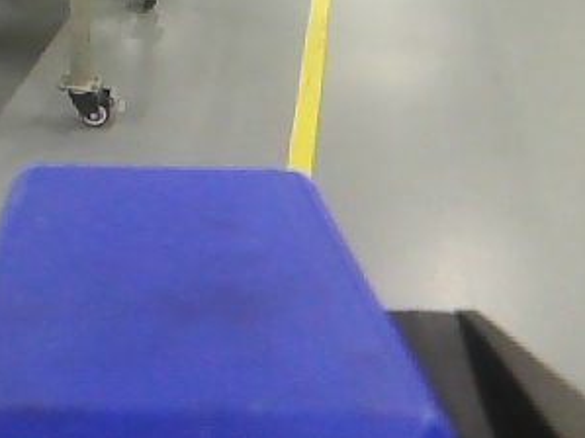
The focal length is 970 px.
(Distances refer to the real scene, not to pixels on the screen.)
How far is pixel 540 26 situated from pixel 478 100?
0.515m

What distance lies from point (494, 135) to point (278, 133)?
18.63 inches

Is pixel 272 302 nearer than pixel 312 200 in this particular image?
Yes

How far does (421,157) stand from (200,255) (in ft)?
6.624

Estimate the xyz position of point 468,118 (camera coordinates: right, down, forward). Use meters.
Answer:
(0.394, -0.230, 2.240)

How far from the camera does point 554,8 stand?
280.5 centimetres

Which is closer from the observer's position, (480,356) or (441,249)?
(480,356)

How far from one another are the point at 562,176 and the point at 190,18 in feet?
3.440

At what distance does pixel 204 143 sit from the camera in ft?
6.695

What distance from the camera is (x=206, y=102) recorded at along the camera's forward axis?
85.87 inches

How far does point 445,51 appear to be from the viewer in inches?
98.94

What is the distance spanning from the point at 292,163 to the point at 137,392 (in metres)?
1.944

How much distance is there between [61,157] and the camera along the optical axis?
194.4cm

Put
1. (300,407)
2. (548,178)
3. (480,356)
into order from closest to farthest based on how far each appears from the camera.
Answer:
1. (300,407)
2. (480,356)
3. (548,178)

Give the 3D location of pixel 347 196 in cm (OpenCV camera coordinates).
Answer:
(10.7, -4.5, 194.2)

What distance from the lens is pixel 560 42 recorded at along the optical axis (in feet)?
8.610

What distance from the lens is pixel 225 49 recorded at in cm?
241.1

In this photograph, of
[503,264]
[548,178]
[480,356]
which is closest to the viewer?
[480,356]

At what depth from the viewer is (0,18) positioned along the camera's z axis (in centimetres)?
245.5

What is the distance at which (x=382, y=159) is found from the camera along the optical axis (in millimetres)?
2068

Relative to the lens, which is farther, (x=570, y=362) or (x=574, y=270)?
(x=574, y=270)

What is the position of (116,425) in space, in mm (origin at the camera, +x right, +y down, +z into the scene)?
(-13, 15, 72)

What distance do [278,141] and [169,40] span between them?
0.544 meters
